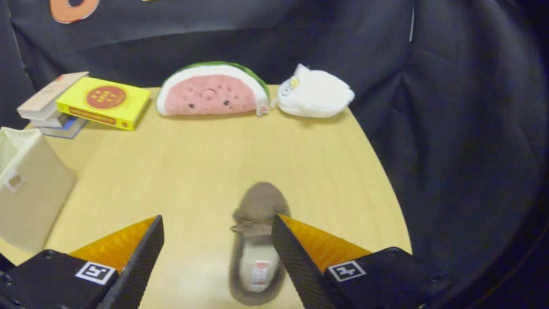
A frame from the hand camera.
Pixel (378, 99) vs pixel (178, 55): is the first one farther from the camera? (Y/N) Y.
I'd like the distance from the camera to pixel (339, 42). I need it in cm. About 75 centimeters.
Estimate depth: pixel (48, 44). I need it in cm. About 47 centimeters.
